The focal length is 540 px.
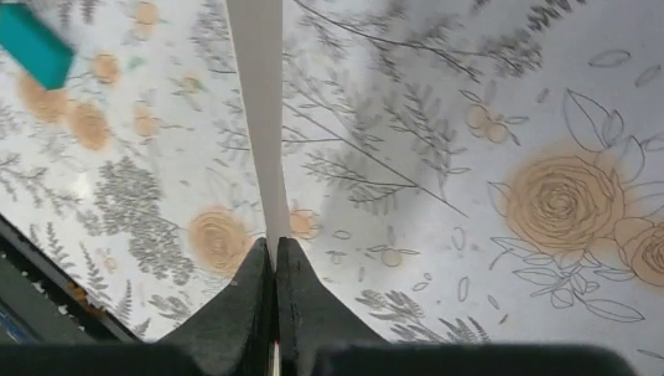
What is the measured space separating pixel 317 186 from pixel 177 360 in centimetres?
22.6

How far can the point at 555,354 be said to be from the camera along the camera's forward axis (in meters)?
0.035

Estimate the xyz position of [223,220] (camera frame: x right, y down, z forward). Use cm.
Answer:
(-6.0, 1.8, 28.9)

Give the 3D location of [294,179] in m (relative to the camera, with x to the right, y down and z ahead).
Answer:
(-0.019, -0.004, 0.264)

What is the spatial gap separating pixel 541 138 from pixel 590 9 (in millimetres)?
49

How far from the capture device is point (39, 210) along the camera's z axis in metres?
0.347

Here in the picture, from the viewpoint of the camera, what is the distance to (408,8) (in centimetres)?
21.9

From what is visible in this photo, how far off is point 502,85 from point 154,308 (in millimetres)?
244

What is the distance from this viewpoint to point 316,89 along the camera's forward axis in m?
0.244

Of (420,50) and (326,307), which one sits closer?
(326,307)

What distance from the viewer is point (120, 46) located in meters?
0.278

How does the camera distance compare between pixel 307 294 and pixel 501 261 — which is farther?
pixel 501 261

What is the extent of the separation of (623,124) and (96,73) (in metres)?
0.257

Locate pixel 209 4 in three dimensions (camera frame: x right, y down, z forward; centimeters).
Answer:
(-5.9, -8.8, 25.0)

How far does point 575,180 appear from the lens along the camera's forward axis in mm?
217

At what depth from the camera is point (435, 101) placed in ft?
0.744

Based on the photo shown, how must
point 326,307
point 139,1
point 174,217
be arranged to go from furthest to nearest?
point 174,217 > point 139,1 > point 326,307

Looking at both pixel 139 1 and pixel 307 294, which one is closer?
pixel 307 294

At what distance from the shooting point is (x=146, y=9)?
26.5 cm

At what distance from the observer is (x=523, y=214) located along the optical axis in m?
0.229

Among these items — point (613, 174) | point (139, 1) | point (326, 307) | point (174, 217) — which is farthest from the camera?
point (174, 217)

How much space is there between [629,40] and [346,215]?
13.3 centimetres

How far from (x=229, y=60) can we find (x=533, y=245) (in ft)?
0.526
